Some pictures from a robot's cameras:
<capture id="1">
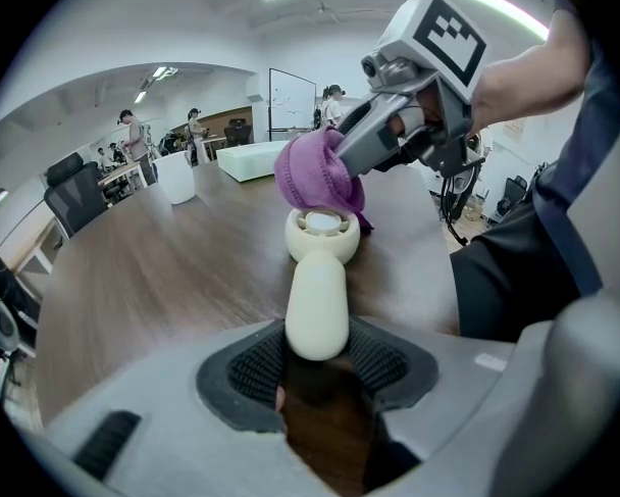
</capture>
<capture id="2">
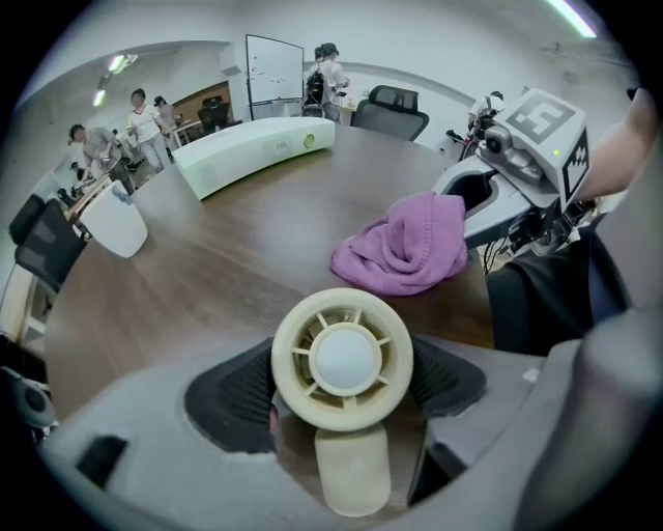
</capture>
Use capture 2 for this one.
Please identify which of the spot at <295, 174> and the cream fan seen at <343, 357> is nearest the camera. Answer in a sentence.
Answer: For the spot at <295, 174> versus the cream fan seen at <343, 357>, closer to the camera is the cream fan seen at <343, 357>.
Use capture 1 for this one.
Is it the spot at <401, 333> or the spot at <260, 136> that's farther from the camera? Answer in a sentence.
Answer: Of the spot at <401, 333> and the spot at <260, 136>, the camera is farther from the spot at <260, 136>.
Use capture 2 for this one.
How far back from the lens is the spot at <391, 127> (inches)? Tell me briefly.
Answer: The spot at <391, 127> is at a depth of 32.5 in.
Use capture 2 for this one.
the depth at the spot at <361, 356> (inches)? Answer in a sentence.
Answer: Measured from the camera, the spot at <361, 356> is 2.6 in away.
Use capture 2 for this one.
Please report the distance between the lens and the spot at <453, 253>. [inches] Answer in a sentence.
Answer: The distance between the lens and the spot at <453, 253> is 3.9 in.
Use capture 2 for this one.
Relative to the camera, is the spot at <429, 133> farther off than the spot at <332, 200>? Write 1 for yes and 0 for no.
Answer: 1
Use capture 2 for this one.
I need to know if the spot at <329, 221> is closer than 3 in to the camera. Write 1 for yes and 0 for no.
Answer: 0
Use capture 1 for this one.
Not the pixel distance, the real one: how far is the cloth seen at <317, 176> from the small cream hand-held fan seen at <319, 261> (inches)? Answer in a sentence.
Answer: The 3D distance between the cloth seen at <317, 176> and the small cream hand-held fan seen at <319, 261> comes to 2.6 in.
